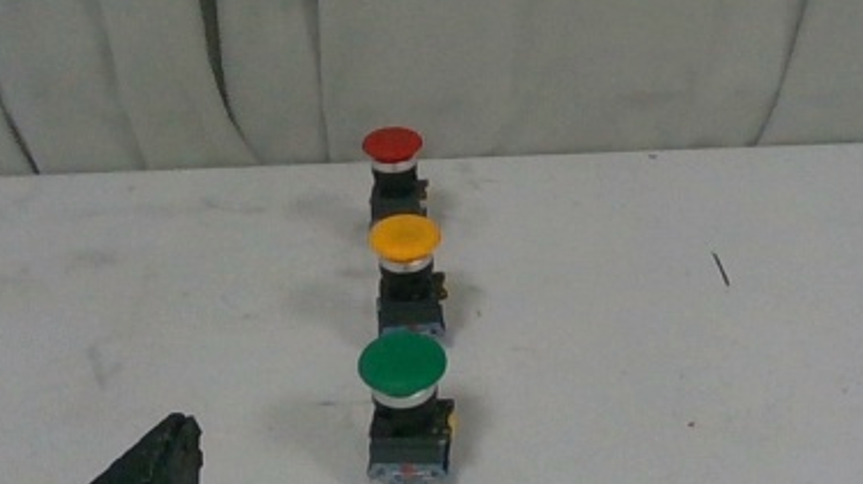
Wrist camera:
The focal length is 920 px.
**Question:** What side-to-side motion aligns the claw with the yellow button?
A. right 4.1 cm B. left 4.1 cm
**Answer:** B

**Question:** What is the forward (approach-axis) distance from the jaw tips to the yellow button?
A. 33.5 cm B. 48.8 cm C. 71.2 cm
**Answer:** A

